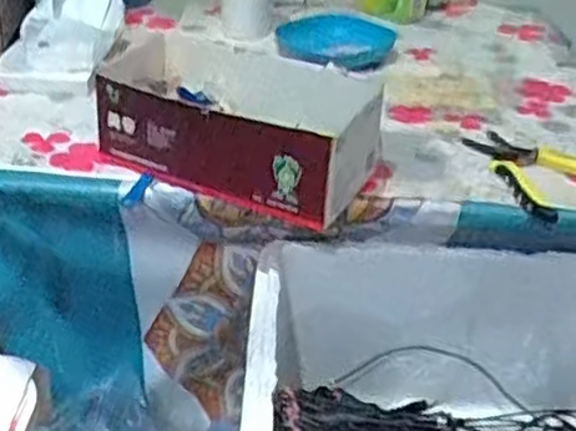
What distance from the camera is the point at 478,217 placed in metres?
0.810

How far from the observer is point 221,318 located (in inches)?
36.24

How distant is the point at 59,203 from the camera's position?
800 mm

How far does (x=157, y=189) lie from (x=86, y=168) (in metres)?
0.088

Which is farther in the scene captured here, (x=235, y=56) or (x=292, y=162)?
(x=235, y=56)

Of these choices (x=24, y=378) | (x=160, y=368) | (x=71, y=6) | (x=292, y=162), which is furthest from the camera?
(x=71, y=6)

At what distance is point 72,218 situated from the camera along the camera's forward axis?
0.815 meters

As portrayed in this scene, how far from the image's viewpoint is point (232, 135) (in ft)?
2.462

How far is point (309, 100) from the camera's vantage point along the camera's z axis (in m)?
0.857

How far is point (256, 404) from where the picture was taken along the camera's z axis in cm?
69.1

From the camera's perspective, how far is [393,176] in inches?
32.73

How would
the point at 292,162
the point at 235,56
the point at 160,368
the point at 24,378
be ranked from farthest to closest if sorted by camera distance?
the point at 160,368
the point at 235,56
the point at 292,162
the point at 24,378

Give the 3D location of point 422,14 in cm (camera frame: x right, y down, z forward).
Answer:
(18.5, -28.3, 125.0)

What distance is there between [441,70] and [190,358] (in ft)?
1.543

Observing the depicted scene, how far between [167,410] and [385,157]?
39.7cm

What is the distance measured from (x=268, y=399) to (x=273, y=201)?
0.588 feet

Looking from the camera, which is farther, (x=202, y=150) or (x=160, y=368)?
(x=160, y=368)

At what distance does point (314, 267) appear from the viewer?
0.879 metres

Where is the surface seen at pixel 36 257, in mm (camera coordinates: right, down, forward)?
(-259, 43, 842)

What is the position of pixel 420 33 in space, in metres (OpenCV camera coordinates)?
(0.172, -0.241, 1.170)

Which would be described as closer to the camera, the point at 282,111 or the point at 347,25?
the point at 282,111

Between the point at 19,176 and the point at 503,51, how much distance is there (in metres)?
0.659

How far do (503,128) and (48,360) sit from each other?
0.554 metres
